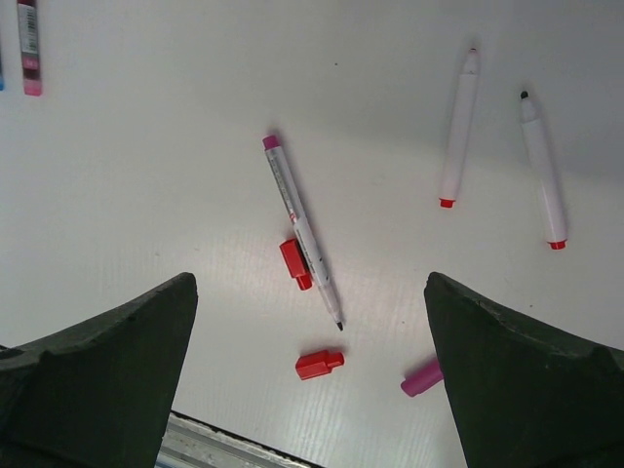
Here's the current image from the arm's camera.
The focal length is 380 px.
Question: To crop this photo so the magenta cap seen at <427, 375> is cut out but the red cap seen at <317, 365> stays in, which side should be trimmed: right or left?
Answer: Right.

Question: To separate the magenta cap seen at <427, 375> from the red cap seen at <317, 365> by inserting the gripper between them, on which side of the magenta cap seen at <427, 375> does it enter in the image, left or right?
Answer: Left.

